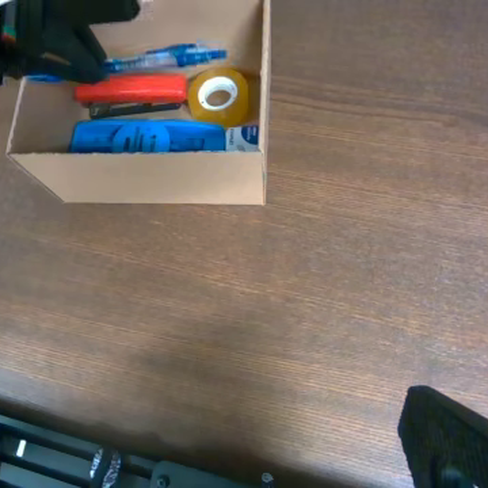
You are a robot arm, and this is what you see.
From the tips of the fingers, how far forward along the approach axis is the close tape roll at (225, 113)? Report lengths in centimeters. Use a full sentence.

Only counting the approach direction, the close tape roll at (225, 113) is forward of the fingertip plane by 34.4 centimeters.

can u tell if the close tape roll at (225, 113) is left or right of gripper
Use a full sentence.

Relative to the gripper, the close tape roll at (225, 113) is on the right.

